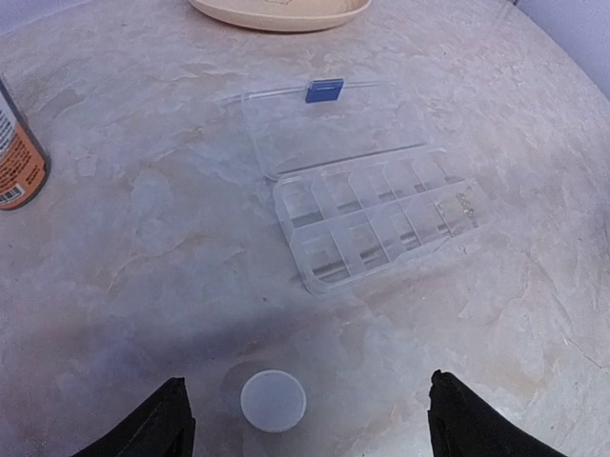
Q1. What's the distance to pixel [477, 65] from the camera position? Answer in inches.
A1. 12.4 inches

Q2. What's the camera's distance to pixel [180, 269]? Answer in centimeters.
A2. 16.2 centimeters

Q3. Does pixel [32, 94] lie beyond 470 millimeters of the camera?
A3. nope

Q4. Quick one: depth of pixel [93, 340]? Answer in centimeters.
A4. 13.7 centimeters

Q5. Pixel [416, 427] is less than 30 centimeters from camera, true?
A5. yep

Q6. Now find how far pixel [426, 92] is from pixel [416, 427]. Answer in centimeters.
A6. 25.5 centimeters

